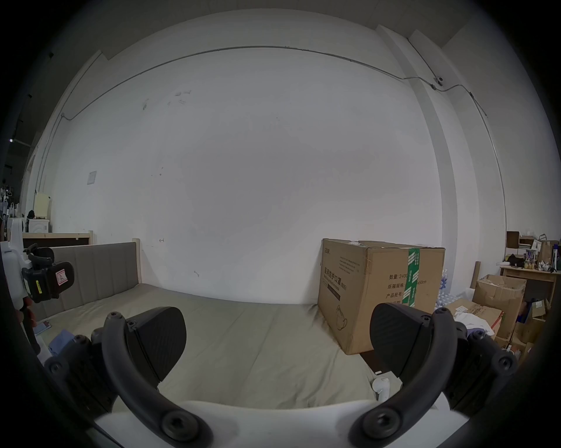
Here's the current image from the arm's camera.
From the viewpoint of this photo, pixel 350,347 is 22 in away.
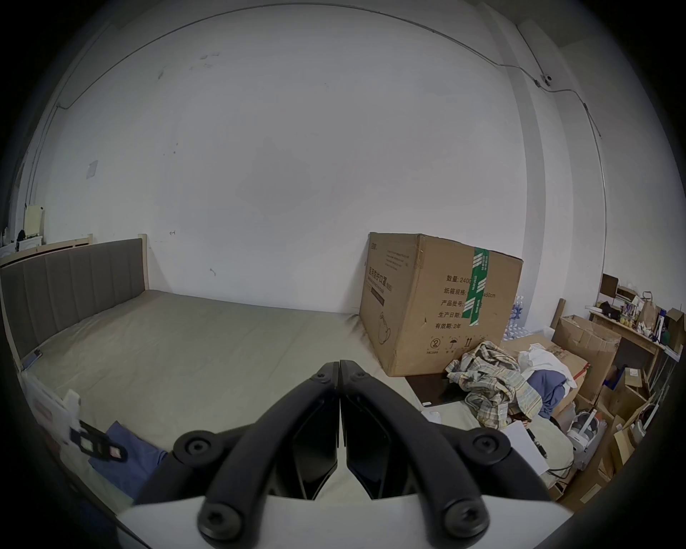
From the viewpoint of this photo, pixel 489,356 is 24 in away.
